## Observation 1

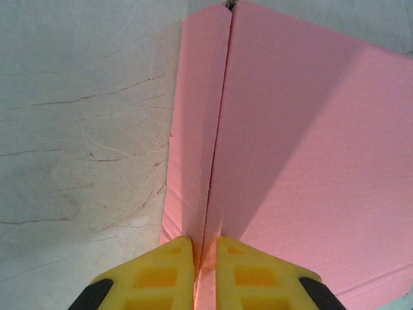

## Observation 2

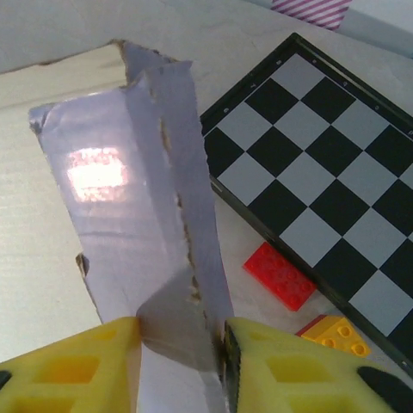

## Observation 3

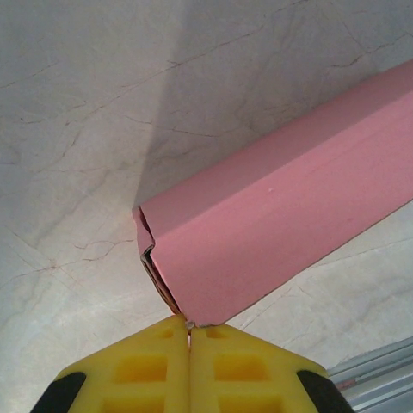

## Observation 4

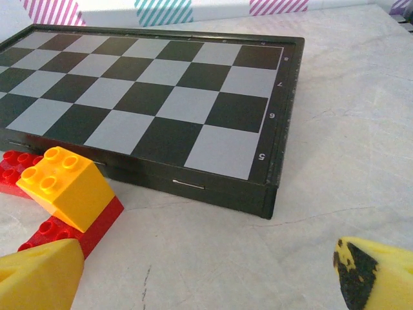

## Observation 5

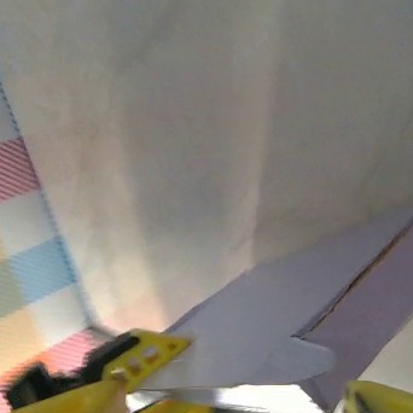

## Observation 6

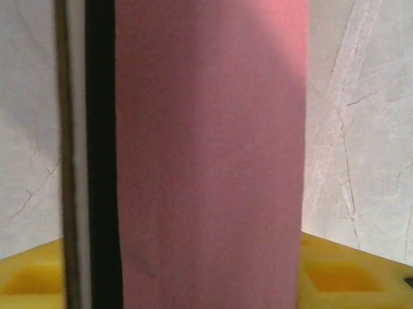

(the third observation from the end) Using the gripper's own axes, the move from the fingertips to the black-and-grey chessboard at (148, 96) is 4.8 cm left, 2.3 cm up and 14.4 cm forward.
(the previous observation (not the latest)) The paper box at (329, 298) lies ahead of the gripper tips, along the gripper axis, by 10.7 cm.
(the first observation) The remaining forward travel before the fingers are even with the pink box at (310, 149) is 2.3 cm.
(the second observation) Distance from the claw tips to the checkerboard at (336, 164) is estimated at 28.3 cm.
